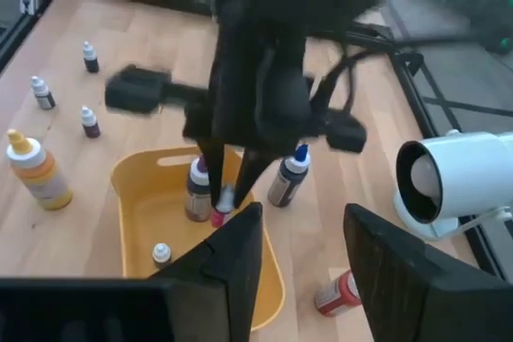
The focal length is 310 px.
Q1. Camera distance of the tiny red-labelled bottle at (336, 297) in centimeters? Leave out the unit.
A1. 32.1

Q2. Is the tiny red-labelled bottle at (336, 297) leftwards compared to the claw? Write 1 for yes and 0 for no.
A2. 0

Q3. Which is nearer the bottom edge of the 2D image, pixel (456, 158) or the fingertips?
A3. the fingertips

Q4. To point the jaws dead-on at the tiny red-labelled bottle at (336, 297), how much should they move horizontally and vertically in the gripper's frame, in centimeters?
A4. 5.7 to the right, 18.1 down

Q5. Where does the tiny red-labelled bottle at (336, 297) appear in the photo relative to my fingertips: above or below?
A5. below

